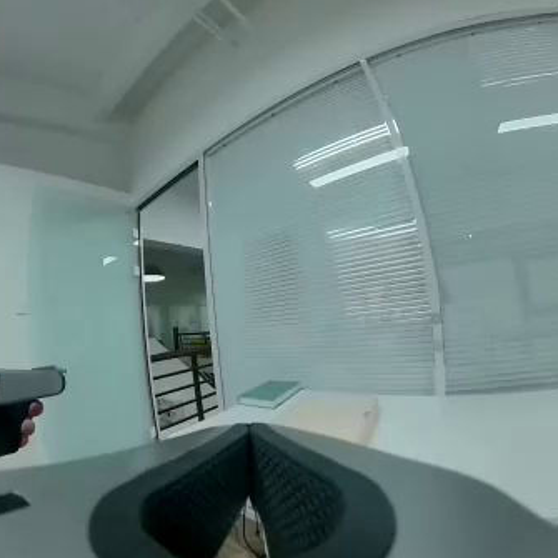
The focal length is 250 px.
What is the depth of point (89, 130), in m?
2.015
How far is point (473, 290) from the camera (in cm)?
68.8
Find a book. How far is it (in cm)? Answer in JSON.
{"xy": [270, 395], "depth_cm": 94.7}
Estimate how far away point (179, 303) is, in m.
3.840
